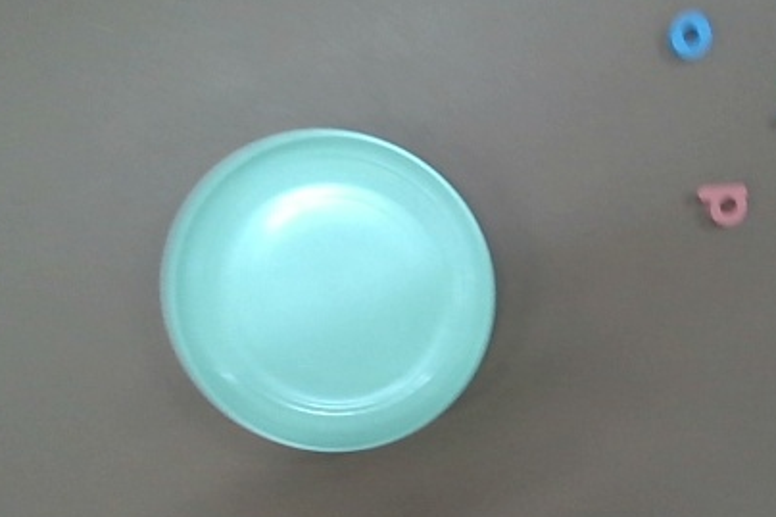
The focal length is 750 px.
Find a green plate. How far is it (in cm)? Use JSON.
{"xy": [331, 281], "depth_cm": 46.9}
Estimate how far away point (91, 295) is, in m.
0.47
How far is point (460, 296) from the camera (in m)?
0.47
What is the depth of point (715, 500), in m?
0.53
